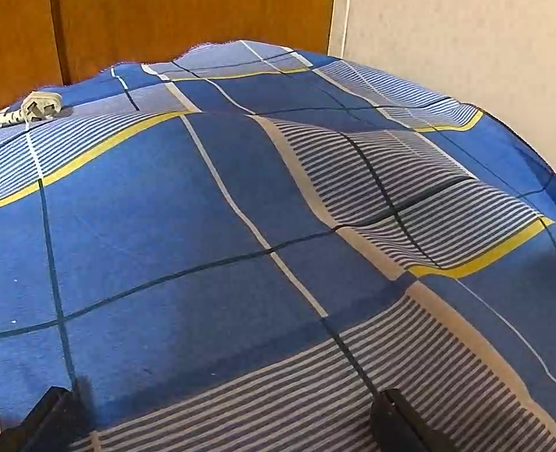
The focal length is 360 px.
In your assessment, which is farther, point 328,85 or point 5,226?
point 328,85

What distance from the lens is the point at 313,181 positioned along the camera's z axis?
0.190 metres

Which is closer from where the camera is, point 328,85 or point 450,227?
point 450,227

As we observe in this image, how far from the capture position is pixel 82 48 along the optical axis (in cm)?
32.8

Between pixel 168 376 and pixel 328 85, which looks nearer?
pixel 168 376

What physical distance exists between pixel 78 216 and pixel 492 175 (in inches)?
12.11

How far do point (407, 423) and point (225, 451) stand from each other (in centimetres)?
5.3

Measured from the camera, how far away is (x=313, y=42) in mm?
511

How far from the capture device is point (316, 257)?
0.157 m

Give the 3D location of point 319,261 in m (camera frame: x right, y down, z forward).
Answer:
(0.018, 0.015, 0.156)

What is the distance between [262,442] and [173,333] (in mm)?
50

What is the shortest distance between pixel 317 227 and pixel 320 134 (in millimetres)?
58

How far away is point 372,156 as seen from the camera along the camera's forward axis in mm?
192

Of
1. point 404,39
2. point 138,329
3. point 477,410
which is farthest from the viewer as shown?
point 404,39

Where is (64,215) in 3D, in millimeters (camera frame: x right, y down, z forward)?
(-108, -9, 160)

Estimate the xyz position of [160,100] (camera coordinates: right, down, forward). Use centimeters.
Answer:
(-9.7, -11.2, 28.5)

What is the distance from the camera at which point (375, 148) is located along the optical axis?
19.6 centimetres

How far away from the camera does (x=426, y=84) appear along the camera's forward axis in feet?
1.388

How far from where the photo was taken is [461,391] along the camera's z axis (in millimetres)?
99

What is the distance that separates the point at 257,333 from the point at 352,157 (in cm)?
11.2

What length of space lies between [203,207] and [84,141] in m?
0.091

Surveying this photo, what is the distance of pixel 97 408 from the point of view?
91mm

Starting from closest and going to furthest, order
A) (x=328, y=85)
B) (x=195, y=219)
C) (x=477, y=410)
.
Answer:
(x=477, y=410) → (x=195, y=219) → (x=328, y=85)
